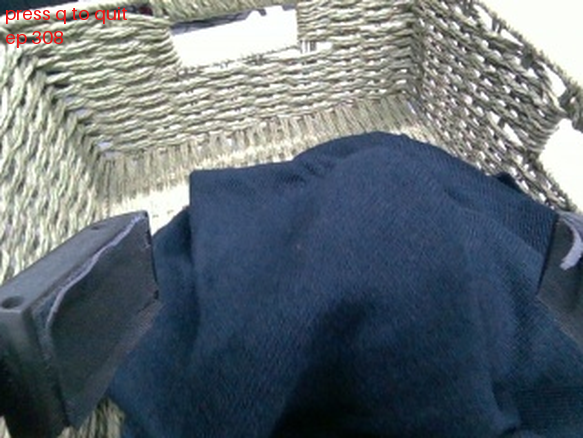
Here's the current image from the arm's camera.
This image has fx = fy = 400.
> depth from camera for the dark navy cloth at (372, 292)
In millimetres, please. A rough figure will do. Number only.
100
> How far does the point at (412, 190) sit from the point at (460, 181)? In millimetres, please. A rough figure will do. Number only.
96
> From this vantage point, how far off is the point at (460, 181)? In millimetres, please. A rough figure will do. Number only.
196
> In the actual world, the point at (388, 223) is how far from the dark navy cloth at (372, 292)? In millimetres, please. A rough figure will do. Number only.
20
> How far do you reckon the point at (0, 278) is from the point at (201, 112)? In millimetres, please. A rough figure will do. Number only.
170
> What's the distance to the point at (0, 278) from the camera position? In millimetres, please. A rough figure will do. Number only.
170
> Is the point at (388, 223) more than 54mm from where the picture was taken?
yes
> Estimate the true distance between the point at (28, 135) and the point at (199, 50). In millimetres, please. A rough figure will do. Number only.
202
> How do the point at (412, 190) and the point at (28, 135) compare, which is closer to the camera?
point at (412, 190)
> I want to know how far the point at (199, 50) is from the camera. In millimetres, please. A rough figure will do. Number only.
378
